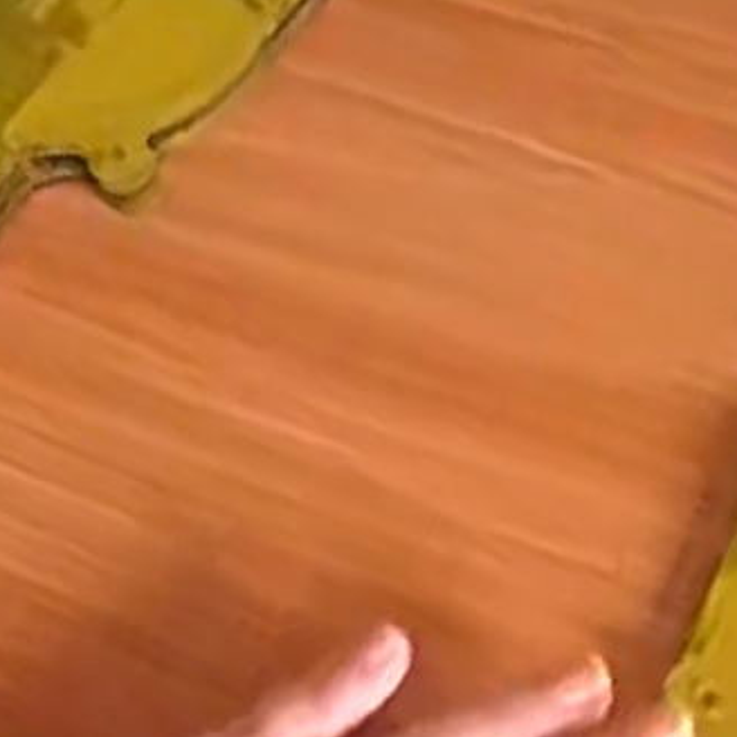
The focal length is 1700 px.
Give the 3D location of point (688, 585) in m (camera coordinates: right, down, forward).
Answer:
(0.066, 0.045, 0.360)

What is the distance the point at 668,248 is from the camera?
1.307ft

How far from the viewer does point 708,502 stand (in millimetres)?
367

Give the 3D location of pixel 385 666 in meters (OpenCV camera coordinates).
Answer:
(0.003, 0.055, 0.323)

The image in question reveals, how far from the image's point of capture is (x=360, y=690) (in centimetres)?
32.3

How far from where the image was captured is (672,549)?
0.364 metres

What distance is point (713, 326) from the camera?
1.270ft

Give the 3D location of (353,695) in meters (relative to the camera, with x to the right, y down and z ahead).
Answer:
(-0.003, 0.060, 0.322)

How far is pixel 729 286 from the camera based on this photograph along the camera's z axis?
0.392 meters

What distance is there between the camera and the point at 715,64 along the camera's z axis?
16.77 inches

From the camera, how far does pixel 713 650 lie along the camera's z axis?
344mm

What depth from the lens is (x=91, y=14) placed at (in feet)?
1.461
